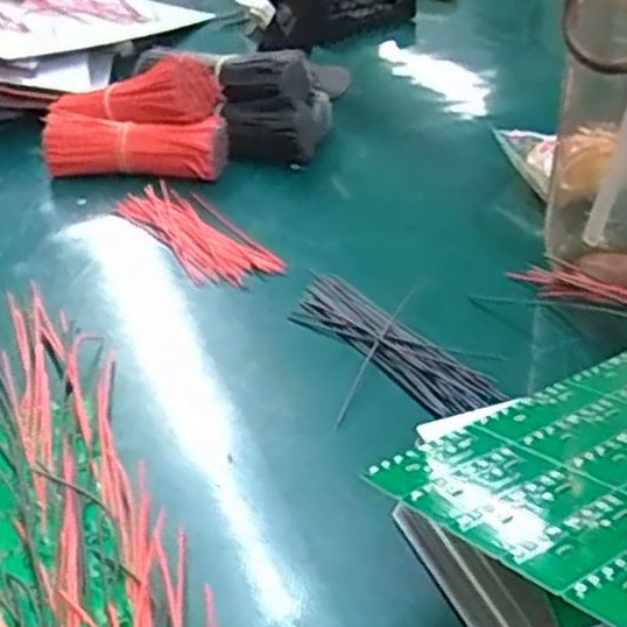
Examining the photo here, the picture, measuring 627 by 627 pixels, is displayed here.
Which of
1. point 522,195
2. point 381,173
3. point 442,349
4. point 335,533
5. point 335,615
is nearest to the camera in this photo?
point 335,615

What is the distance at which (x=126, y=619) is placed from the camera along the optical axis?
27.3 cm

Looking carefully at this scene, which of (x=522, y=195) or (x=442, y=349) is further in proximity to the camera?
(x=522, y=195)

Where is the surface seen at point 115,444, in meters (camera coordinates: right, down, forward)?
(-0.082, 0.055, 0.348)

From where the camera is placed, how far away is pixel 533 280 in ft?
1.46

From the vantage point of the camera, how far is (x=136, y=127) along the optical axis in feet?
1.87

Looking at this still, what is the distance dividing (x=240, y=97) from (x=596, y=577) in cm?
44.9

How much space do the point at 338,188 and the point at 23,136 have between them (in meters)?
0.23

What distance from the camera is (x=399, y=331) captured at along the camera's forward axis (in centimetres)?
40.7

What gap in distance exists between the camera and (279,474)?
337mm

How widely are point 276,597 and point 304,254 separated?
0.24 metres

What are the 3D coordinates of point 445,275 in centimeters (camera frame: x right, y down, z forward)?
(7.2, -2.0, 46.5)

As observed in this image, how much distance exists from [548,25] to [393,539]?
0.76 metres

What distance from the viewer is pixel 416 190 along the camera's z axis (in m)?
0.58

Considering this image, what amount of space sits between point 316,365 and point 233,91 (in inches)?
10.14

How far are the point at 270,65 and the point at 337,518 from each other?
35.0 cm

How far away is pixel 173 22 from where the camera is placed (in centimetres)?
85.4

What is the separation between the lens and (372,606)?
0.28 m

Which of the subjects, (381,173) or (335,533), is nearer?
(335,533)

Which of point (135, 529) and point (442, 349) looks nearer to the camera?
point (135, 529)

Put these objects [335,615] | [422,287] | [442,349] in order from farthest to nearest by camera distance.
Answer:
[422,287]
[442,349]
[335,615]

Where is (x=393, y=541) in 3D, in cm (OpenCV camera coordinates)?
(2.9, 8.4, 30.6)

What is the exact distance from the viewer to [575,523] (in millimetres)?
227
